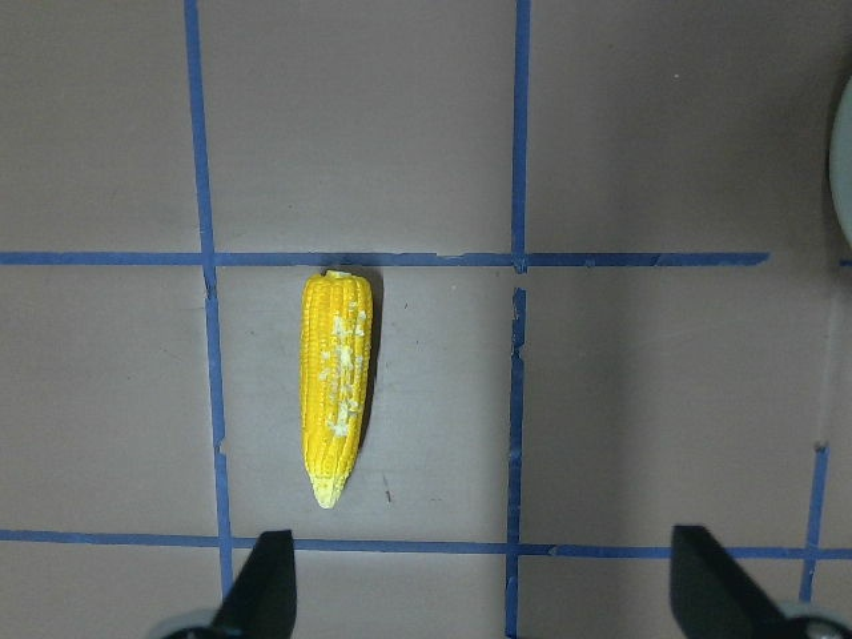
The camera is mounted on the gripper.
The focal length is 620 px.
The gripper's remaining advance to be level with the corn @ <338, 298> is 28.3 centimetres.
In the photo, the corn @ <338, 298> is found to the left of the gripper.
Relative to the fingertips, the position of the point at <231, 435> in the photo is higher.
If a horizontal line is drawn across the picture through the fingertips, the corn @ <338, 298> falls above it.
